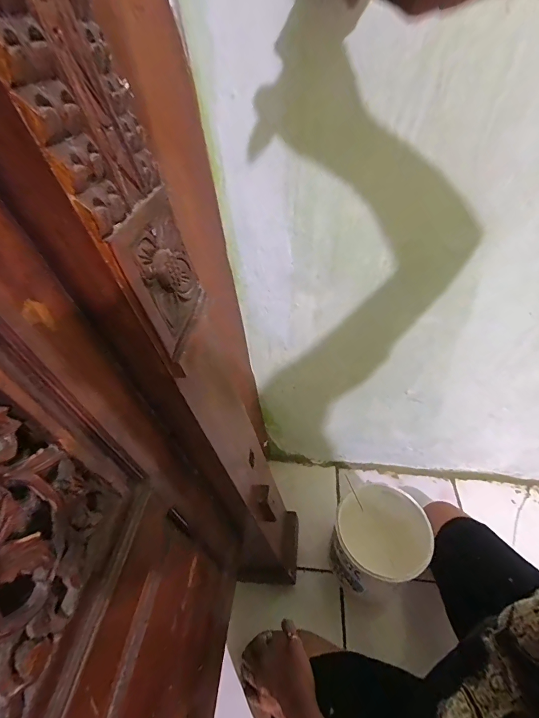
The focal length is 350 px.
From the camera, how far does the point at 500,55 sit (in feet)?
1.167

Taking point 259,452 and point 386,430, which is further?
point 386,430

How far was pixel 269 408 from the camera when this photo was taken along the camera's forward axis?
83.7cm

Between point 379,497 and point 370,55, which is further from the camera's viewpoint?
point 379,497

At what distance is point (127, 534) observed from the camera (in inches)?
12.27

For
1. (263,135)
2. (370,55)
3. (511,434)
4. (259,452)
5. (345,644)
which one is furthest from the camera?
(511,434)

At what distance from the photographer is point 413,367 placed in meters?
0.683

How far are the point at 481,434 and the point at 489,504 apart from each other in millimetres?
214

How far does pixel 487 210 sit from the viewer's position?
0.462 meters

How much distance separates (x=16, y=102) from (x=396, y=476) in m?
1.004

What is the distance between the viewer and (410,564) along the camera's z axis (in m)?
0.755

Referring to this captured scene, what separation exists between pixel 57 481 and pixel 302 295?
0.443 metres

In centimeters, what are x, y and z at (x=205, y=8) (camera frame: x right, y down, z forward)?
(-6.4, -35.2, 35.1)

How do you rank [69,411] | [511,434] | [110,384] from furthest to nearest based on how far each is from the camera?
[511,434], [110,384], [69,411]

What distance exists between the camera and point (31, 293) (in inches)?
8.88

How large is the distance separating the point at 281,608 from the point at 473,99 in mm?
917

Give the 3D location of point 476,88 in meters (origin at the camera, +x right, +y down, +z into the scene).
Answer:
(0.223, -0.292, 0.379)

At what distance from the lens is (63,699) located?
0.780 ft

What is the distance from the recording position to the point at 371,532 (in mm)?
789

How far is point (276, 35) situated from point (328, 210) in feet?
0.636

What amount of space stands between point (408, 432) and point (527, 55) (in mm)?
681

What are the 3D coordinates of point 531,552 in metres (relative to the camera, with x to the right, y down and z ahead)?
(0.610, 0.452, 0.815)

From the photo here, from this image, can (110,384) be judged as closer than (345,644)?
Yes
